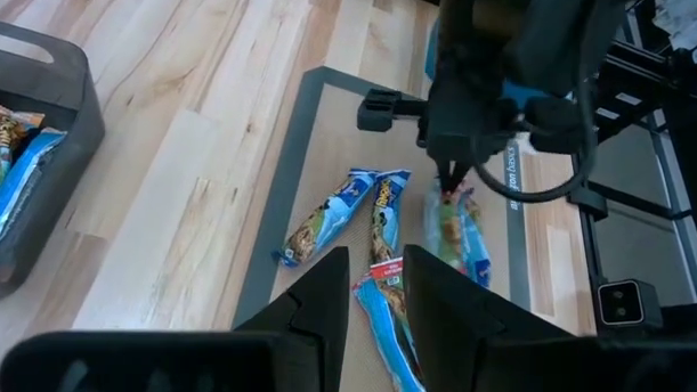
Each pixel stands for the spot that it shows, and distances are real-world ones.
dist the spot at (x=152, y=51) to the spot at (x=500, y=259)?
It's about 0.444 m.
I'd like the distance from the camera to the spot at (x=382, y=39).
The depth is 0.511 m.
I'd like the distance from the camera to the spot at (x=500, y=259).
Maybe 0.411 m.
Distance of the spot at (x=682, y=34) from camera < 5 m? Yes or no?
yes
